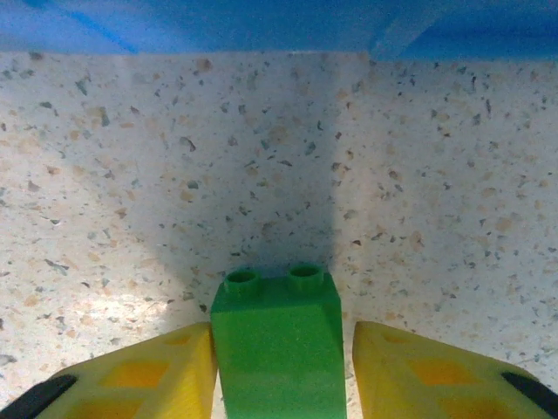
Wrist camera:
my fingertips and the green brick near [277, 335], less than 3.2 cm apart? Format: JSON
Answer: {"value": true}
